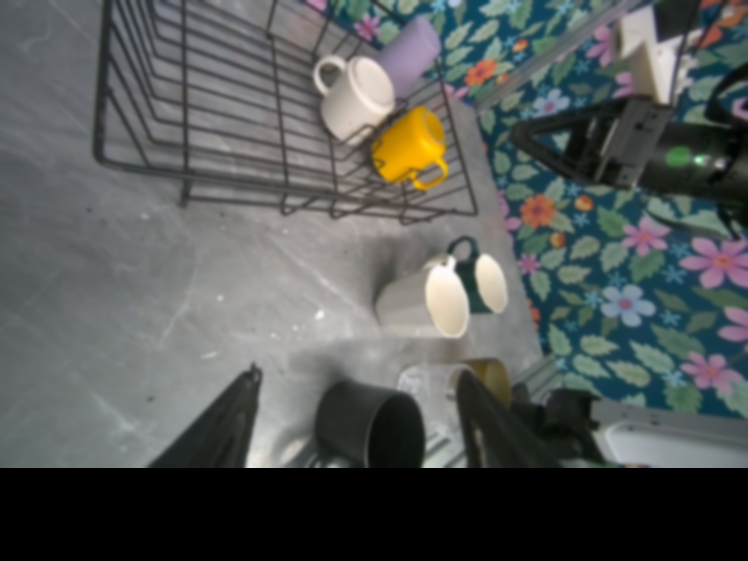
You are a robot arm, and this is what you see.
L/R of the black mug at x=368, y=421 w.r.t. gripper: right
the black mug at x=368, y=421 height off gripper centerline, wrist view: down 0.167 m
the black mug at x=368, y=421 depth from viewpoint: 0.246 m
